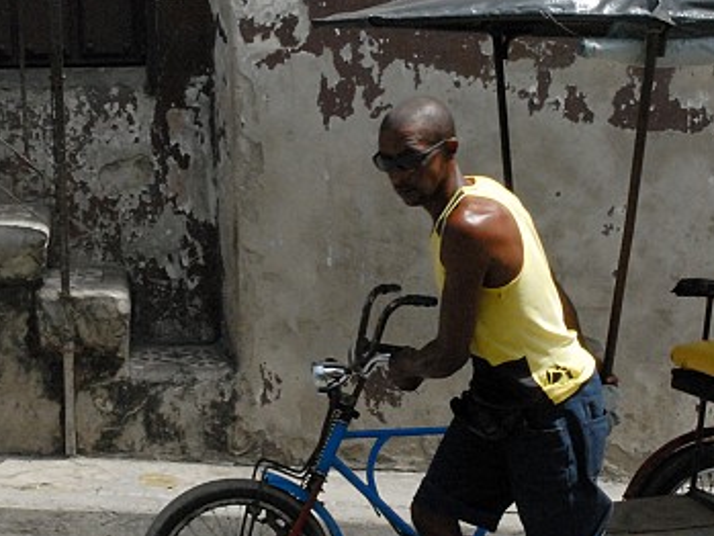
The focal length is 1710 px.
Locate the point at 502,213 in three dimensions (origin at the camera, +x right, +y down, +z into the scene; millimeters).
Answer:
(370, -138, 4369)

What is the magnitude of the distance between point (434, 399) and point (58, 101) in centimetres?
186

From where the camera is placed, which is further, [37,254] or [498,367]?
[37,254]

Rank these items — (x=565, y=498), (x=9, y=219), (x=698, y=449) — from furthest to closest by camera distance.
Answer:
(x=9, y=219) > (x=698, y=449) > (x=565, y=498)

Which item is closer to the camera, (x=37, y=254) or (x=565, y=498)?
(x=565, y=498)

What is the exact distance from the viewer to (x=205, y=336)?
7.16 metres

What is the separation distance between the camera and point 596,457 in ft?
14.8

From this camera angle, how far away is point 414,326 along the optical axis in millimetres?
6630

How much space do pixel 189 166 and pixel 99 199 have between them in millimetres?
394

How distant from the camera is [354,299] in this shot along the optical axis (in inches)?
261

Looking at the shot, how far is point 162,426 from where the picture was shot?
664 centimetres

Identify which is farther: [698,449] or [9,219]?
[9,219]

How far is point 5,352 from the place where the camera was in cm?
653

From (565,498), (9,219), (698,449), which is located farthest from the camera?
(9,219)

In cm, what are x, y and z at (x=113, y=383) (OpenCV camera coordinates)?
(-94, 45, 659)

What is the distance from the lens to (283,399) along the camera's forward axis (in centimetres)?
666

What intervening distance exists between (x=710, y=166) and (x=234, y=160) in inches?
72.8

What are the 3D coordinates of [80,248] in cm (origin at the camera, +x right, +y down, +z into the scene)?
(-114, -8, 702)

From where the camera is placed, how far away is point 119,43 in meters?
7.10

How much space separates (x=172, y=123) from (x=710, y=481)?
2.68 meters

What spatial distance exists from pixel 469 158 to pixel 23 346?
6.10ft

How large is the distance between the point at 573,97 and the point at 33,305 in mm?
2220

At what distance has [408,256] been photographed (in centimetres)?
664
